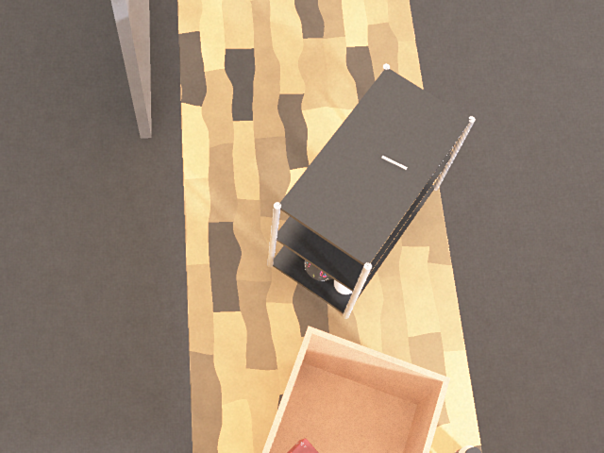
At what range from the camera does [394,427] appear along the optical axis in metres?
1.600

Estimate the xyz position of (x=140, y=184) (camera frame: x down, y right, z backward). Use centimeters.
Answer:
(-12.8, -49.2, -251.5)

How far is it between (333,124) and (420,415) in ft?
2.223

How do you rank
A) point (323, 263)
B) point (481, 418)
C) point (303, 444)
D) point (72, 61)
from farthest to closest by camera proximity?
point (72, 61), point (481, 418), point (323, 263), point (303, 444)

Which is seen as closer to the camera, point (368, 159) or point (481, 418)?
point (368, 159)

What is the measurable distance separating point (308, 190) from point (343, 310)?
13.12 inches

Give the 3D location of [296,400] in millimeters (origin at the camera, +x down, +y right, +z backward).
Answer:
(338, -10, -1605)

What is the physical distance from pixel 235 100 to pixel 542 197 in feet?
3.910

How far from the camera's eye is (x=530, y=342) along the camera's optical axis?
7.938 feet

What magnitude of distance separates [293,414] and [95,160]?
125.8cm

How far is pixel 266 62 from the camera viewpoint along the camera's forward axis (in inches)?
74.74

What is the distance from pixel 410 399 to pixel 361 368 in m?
0.147

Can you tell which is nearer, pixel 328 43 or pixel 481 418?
pixel 328 43

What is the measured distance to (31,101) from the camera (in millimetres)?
2595

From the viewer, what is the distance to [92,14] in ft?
8.977

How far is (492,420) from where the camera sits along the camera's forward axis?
232.3cm

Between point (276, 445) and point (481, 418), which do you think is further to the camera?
point (481, 418)

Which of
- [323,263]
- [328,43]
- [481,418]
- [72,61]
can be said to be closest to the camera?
[323,263]

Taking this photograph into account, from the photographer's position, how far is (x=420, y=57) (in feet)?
9.095

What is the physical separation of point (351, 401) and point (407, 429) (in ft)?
0.393

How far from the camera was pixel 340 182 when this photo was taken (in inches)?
57.52

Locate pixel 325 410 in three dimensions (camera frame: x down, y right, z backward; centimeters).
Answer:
(35.6, 4.5, -160.2)

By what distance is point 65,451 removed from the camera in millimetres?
2202
